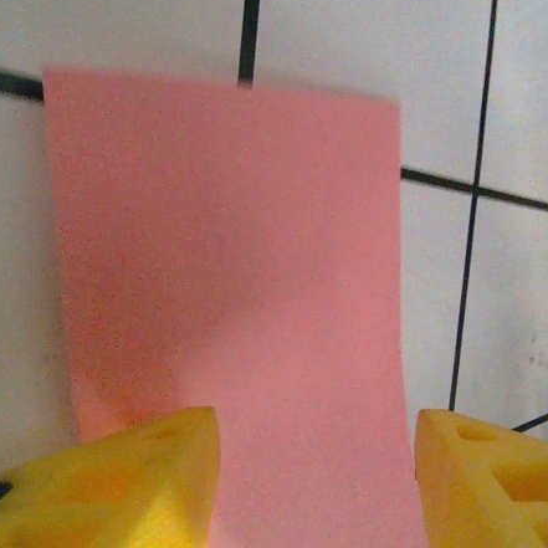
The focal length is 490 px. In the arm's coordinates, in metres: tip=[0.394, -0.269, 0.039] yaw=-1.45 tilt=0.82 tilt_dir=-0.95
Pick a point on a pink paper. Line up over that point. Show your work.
Pink paper: at (229, 215)
Going straight down, the gripper lands at: (232, 390)
Gap right in the picture ≈ 0.000 m
Gap up in the picture ≈ 0.040 m
Picture right, in the arm's axes = (cos(yaw), sin(yaw)) = (cos(-1.45), sin(-1.45)) = (0.121, -0.993)
Picture up, in the arm's axes = (-sin(yaw), cos(yaw)) = (0.993, 0.121)
Move = gap right · picture right + gap up · picture up = 0.000 · (0.121, -0.993) + 0.040 · (0.993, 0.121) = (0.040, 0.005) m
Target = tip + move = (0.394, -0.269) + (0.040, 0.005) = (0.434, -0.264) m
Distance to move = √(0.040² + 0.005²) = 0.040 m
Lined up before moving (within 0.02 m)? 0.040 ≥ 0.02, so no
